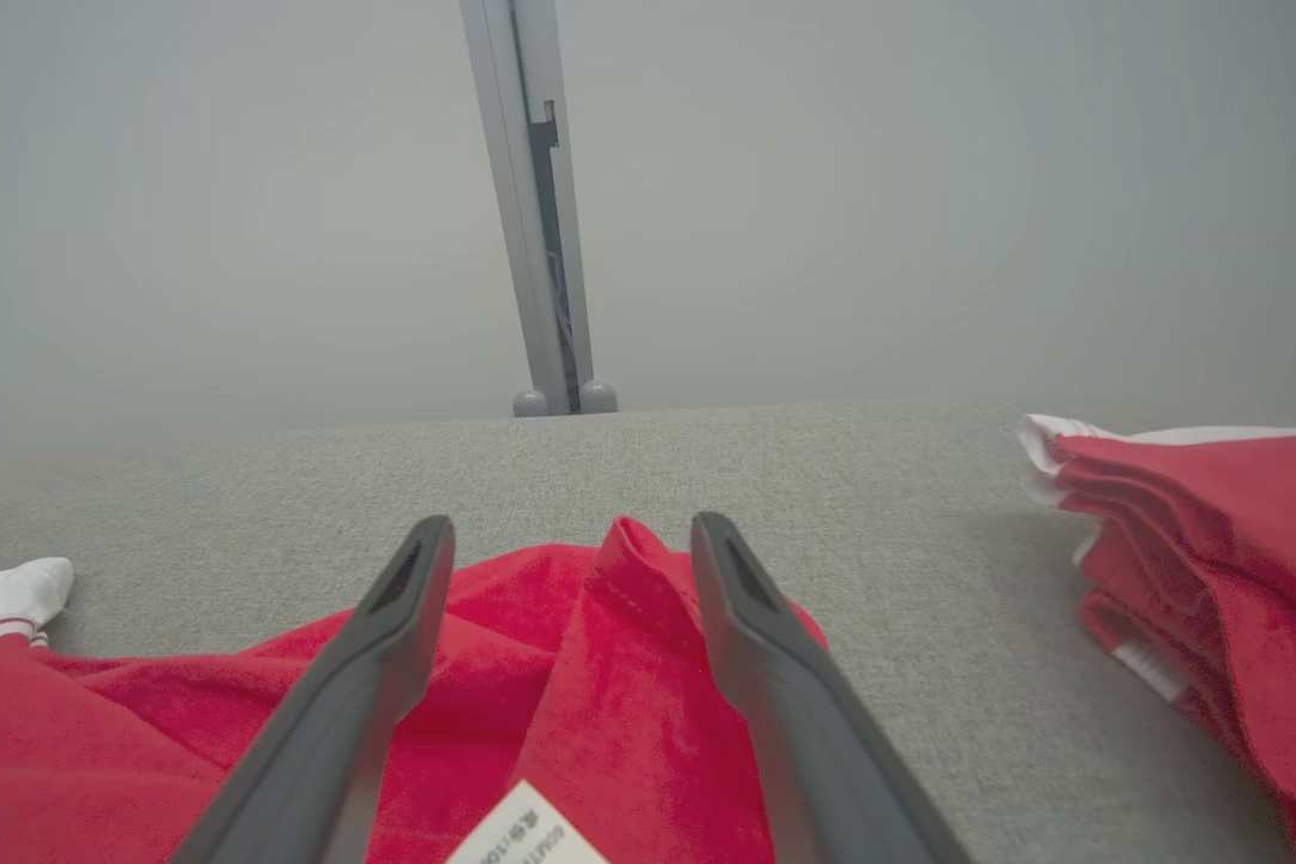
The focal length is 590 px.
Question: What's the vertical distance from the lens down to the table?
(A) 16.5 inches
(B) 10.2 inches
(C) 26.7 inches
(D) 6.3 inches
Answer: D

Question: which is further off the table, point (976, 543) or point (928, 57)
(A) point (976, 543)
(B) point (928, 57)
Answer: B

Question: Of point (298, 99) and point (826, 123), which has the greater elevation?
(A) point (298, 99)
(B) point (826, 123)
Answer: A

